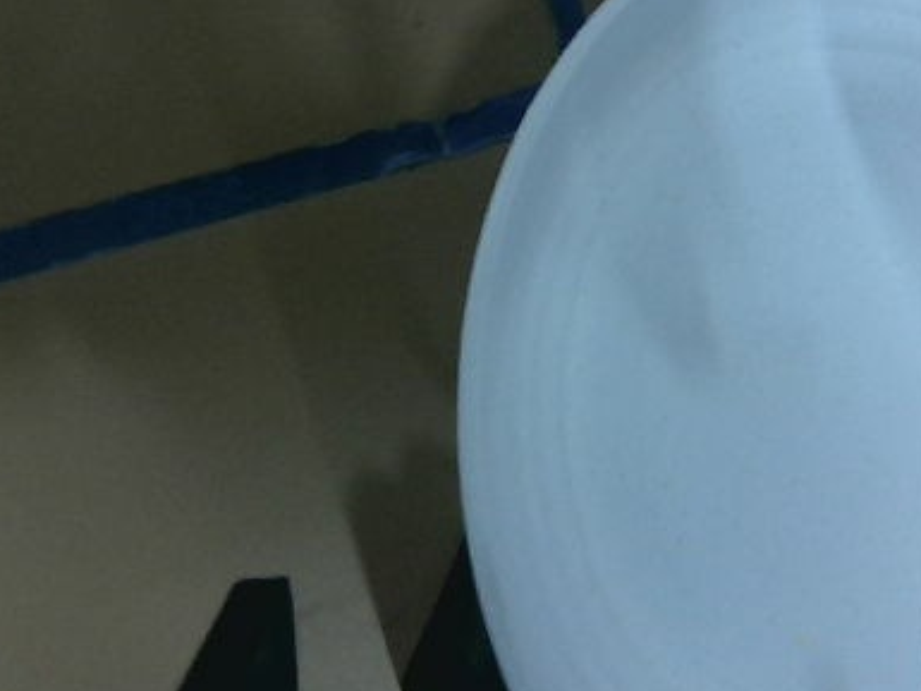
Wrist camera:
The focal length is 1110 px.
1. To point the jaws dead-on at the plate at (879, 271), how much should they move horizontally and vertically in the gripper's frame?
6.2 centimetres right, 3.6 centimetres up
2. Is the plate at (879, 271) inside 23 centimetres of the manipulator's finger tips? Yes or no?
Yes
